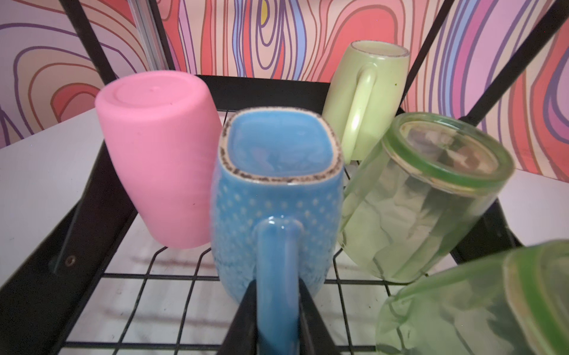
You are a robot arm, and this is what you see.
* **true distance the point at [369, 175] to the point at [192, 182] (m):** 0.117
* **Euclidean the point at [170, 171]–the point at [329, 143] (m):** 0.088
* **viewer distance to the point at [176, 93] (m):** 0.111
* **estimated depth of the point at [329, 143] (m):** 0.085
* **estimated depth of the point at [192, 182] (m):** 0.124
